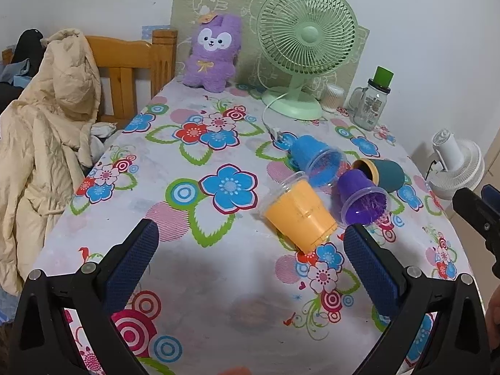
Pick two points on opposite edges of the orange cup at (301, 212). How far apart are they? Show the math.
Real span ~ 5.9 cm
Endpoints: (279, 230), (320, 199)
Apparent span = sqrt((320 - 279)**2 + (230 - 199)**2) = 51 px
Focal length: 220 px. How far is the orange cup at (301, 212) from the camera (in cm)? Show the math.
Depth = focal length * real span / apparent span = 220 * 5.9 / 51 = 25.5 cm
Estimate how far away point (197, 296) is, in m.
0.188
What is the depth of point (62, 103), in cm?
44.8
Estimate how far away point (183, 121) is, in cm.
43.3
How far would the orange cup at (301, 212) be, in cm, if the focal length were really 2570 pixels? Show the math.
Depth = focal length * real span / apparent span = 2570 * 5.9 / 51 = 297.3 cm
